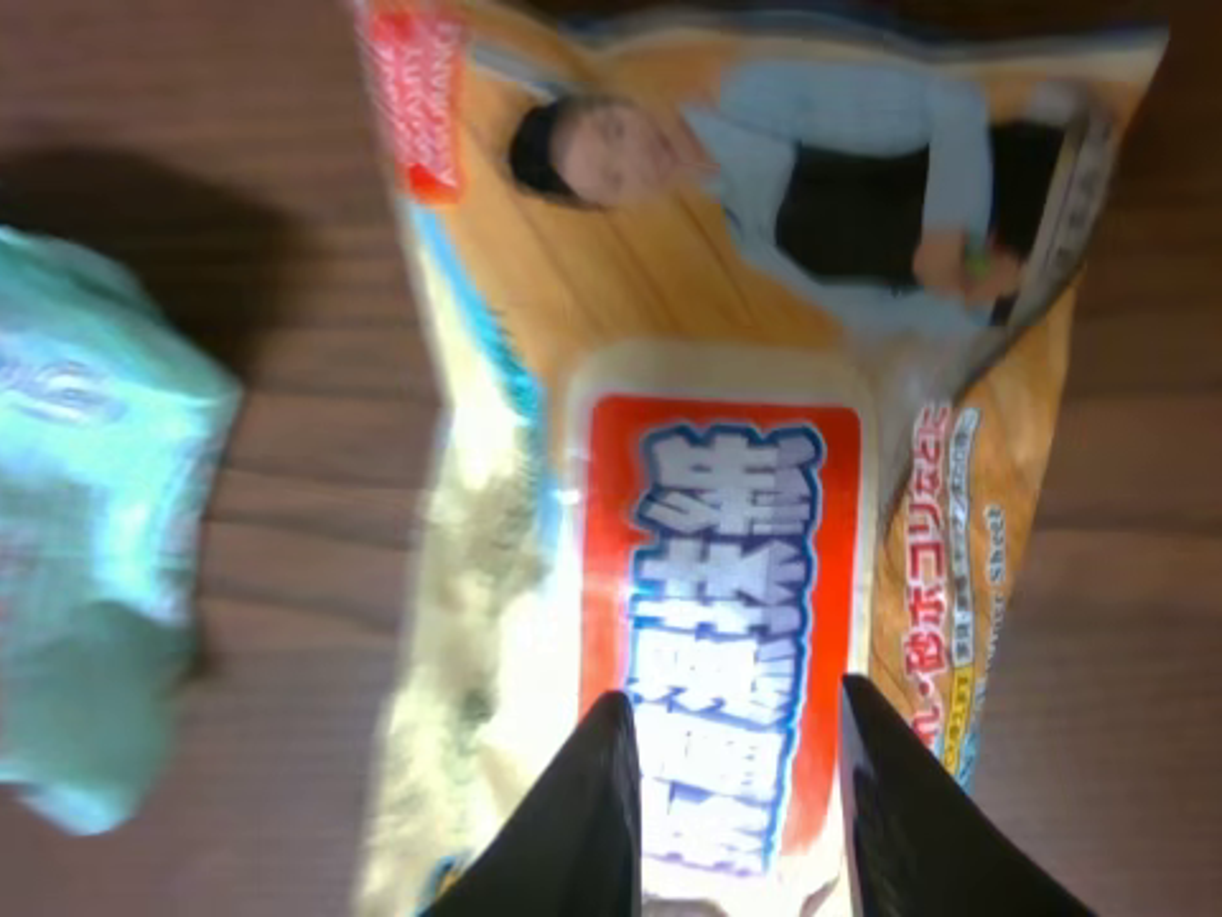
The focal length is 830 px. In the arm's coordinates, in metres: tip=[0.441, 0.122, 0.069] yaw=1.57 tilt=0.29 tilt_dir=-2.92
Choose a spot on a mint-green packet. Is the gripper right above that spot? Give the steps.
Mint-green packet: at (72, 406)
Spot straight below the gripper: (722, 680)
Offset right in the picture ≈ -0.115 m
Offset up in the picture ≈ 0.035 m
Picture right, in the arm's axes = (cos(yaw), sin(yaw)) = (cos(1.57), sin(1.57)) = (0.001, 1.000)
Picture up, in the arm's axes = (-sin(yaw), cos(yaw)) = (-1.000, 0.001)
Move = offset right × picture right + offset up × picture up = -0.115 × (0.001, 1.000) + 0.035 × (-1.000, 0.001) = (-0.035, -0.115) m
Goal = tip + move = (0.441, 0.122) + (-0.035, -0.115) = (0.406, 0.007) m
Length of the move = √((-0.035)² + (-0.115)²) = 0.120 m
Lined up (within 0.02 m)? 0.120 ≥ 0.02, so no
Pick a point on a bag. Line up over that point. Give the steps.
Bag: at (752, 212)
Spot straight below the gripper: (722, 680)
Offset right in the picture ≈ 0.003 m
Offset up in the picture ≈ 0.064 m
Picture right, in the arm's axes = (cos(yaw), sin(yaw)) = (cos(1.57), sin(1.57)) = (0.001, 1.000)
Picture up, in the arm's axes = (-sin(yaw), cos(yaw)) = (-1.000, 0.001)
Move = offset right × picture right + offset up × picture up = 0.003 × (0.001, 1.000) + 0.064 × (-1.000, 0.001) = (-0.064, 0.003) m
Goal = tip + move = (0.441, 0.122) + (-0.064, 0.003) = (0.377, 0.125) m
Length of the move = √((-0.064)² + 0.003²) = 0.064 m
Lined up already (within 0.02 m)? 0.064 ≥ 0.02, so no
